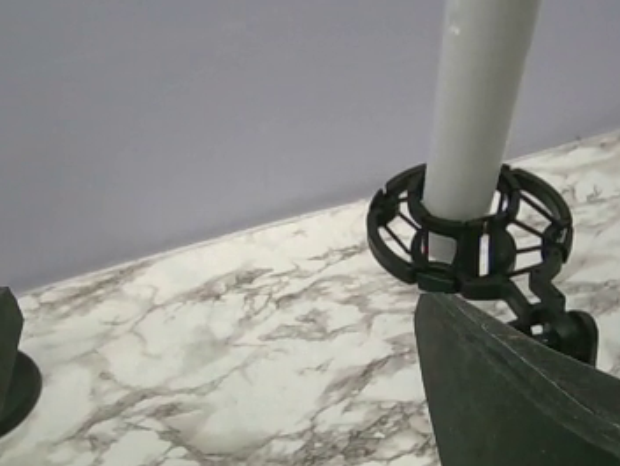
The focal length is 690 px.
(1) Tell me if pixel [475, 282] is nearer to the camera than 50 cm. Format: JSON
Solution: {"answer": true}
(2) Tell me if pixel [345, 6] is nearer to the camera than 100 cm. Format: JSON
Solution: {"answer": true}
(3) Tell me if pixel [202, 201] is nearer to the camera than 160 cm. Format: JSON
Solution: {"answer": true}
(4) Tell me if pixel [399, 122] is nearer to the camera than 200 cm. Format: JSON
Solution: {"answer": true}
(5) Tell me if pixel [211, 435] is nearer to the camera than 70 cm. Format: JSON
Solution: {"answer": true}
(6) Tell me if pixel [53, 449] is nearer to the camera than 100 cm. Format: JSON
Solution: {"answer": true}
